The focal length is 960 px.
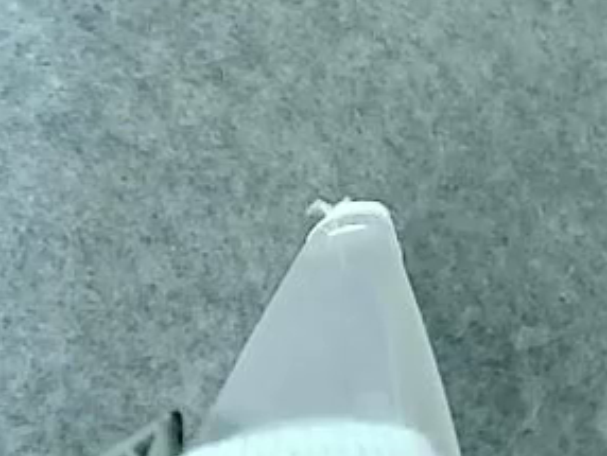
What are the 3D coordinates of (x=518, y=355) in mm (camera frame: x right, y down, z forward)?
(67, 40, 298)

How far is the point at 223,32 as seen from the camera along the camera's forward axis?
0.285 meters

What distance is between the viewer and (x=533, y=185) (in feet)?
1.001

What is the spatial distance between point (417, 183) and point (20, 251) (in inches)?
4.66

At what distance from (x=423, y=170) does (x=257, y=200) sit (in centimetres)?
5.3

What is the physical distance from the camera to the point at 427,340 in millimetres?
290

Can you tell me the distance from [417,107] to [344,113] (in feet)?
0.076

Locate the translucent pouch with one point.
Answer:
(349, 338)

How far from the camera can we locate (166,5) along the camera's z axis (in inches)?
11.07

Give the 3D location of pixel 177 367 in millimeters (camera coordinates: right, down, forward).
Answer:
(-36, 40, 270)

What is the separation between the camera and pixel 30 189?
0.870 ft

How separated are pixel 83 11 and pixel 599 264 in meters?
0.174

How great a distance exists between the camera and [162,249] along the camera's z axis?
0.273m

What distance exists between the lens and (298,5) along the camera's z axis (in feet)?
0.958

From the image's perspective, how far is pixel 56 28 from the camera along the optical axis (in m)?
0.272
